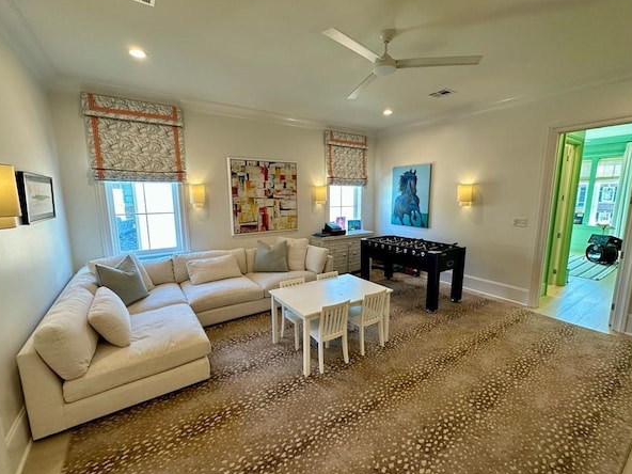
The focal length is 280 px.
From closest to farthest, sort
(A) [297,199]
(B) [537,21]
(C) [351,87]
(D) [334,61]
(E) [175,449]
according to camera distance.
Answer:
(E) [175,449]
(B) [537,21]
(D) [334,61]
(C) [351,87]
(A) [297,199]

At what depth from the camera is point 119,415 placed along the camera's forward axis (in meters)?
2.06

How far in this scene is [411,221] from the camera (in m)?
5.31

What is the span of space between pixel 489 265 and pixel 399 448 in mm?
3422

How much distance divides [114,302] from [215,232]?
2.05 metres

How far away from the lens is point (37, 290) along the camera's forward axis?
7.55 ft

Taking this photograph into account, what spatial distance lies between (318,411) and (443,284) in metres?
3.61

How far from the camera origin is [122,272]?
10.00 feet

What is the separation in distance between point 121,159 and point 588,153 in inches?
377

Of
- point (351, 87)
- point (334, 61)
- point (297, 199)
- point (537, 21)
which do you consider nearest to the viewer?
point (537, 21)

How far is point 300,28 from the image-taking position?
225cm

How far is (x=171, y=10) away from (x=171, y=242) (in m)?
2.89

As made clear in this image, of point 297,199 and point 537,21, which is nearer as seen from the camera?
point 537,21

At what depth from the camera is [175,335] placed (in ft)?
7.60

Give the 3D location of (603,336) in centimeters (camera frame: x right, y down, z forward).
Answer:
(315, 109, 307)

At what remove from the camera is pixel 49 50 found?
2553 mm

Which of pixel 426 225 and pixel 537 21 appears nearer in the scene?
pixel 537 21

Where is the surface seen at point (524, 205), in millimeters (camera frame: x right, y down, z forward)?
(2865, -432, 3850)

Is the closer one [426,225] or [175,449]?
[175,449]

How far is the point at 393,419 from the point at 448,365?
35.8 inches

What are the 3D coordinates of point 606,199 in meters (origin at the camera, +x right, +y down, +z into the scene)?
(6.86, -0.89, 6.61)

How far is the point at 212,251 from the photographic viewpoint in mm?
4079

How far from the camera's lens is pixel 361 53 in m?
2.19
